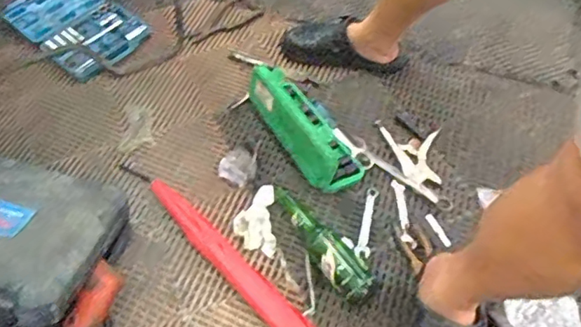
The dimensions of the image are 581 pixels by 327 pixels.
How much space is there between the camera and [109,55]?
1.251m

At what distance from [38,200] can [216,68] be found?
57.0cm

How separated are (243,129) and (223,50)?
0.266 metres

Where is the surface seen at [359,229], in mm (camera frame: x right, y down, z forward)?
(120, 121, 1090)

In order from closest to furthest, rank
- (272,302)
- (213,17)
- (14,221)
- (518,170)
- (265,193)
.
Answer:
(14,221) → (272,302) → (265,193) → (518,170) → (213,17)

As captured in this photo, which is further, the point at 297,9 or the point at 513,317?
the point at 297,9

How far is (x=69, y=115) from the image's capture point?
1.131 metres

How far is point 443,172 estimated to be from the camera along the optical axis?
3.884 ft

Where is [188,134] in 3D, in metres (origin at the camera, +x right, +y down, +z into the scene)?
(-0.230, -0.064, 1.176)

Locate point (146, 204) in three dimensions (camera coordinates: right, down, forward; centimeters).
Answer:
(-29.1, 8.4, 105.2)

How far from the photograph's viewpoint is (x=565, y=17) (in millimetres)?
1426

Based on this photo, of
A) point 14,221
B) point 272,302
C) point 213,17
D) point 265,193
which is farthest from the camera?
point 213,17

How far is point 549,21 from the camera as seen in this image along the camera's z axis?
142.6 cm

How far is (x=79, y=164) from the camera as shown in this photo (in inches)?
42.26

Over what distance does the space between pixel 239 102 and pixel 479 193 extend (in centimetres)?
51.7

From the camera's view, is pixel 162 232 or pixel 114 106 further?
pixel 114 106

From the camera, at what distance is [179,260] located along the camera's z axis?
99.9cm

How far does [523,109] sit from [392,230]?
1.433 feet

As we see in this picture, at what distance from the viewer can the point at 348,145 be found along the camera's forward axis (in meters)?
1.171

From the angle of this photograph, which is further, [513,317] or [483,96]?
[483,96]

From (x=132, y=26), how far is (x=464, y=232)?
2.930ft

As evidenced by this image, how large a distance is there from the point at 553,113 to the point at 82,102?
103.1 cm

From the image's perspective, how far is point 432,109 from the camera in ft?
4.206
